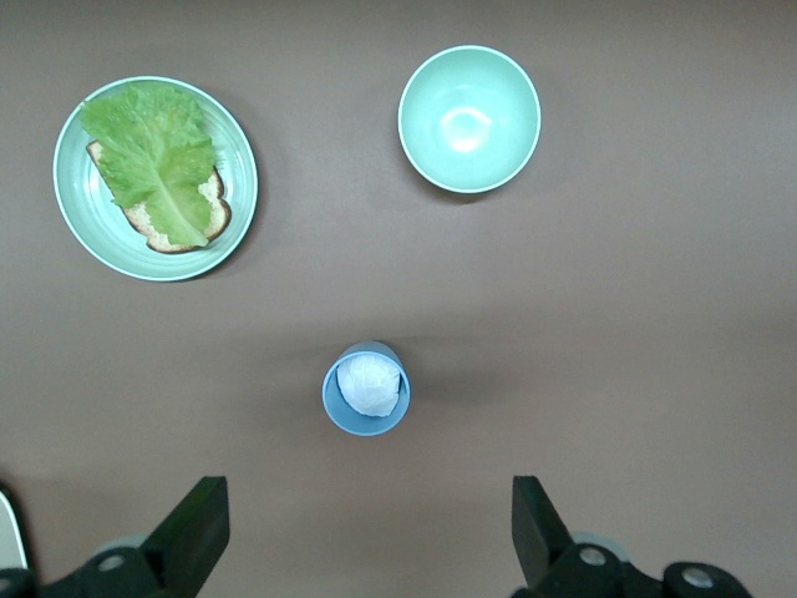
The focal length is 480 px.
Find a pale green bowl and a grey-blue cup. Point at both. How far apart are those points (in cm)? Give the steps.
Pale green bowl: at (468, 106), depth ~ 49.3 cm
Grey-blue cup: at (358, 424), depth ~ 46.0 cm
Difference in the image plane ~ 33.5 cm
Depth difference = 49.3 - 46.0 = 3.3 cm
Distance = sqrt(difference in the image plane**2 + depth difference**2) = sqrt(33.5**2 + 3.3**2) = 33.7 cm
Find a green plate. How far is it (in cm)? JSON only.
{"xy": [97, 223], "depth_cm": 49.6}
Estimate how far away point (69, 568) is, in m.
0.557
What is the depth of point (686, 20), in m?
0.500
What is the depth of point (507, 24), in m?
0.495
